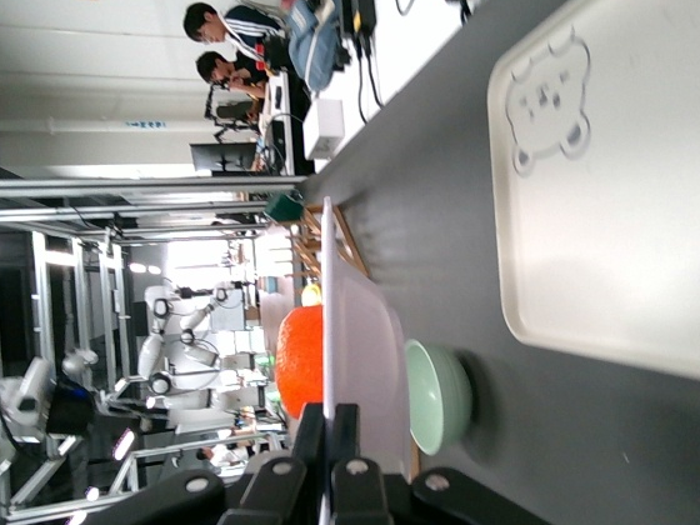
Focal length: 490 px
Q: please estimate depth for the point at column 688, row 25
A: The camera is 28.5 cm from the point at column 688, row 25.
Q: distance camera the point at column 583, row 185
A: It's about 37.5 cm away.
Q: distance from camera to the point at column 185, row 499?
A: 10.5 cm.
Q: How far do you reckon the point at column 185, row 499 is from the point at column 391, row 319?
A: Best guess: 12.2 cm.
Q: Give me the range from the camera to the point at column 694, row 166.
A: I'd say 28.5 cm.
